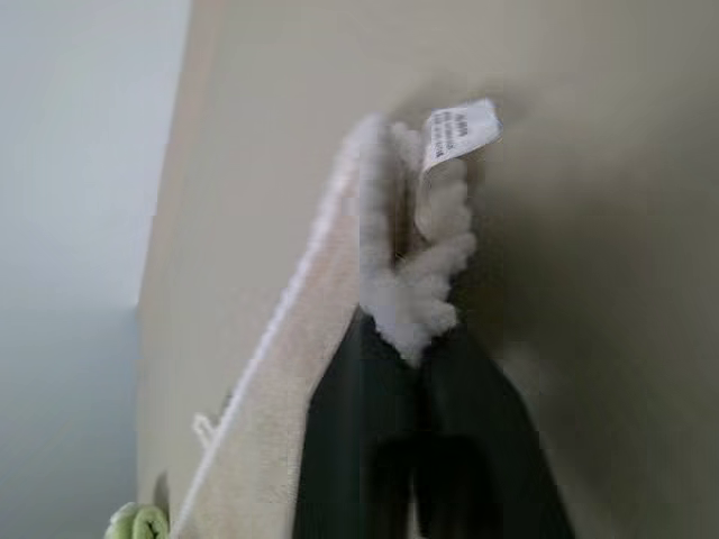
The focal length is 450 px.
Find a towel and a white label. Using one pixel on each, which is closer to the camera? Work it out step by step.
Towel: at (136, 521), depth ≈ 45.6 cm
White label: at (457, 129), depth ≈ 10.0 cm
Comparison: 10.0 < 45.6
Closer to the camera: white label
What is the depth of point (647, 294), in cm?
7.4
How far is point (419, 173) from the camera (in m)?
0.107
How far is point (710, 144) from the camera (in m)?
0.068
